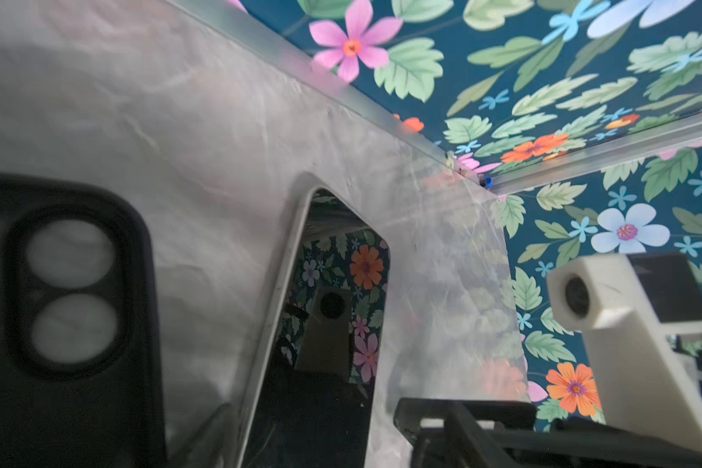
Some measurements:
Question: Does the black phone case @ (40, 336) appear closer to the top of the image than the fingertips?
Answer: yes

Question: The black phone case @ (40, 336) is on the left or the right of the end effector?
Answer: left

